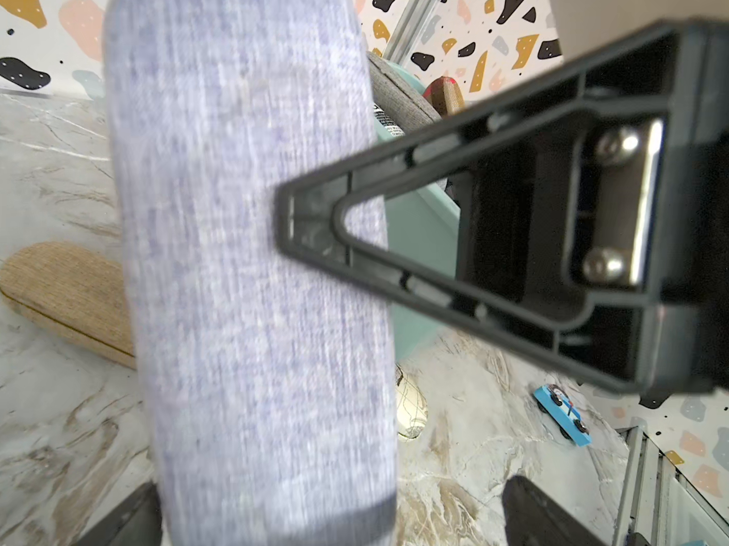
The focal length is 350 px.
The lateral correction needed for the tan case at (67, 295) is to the left.
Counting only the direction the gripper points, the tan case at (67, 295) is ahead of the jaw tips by 15 centimetres.
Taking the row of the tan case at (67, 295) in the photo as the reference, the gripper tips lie below it.
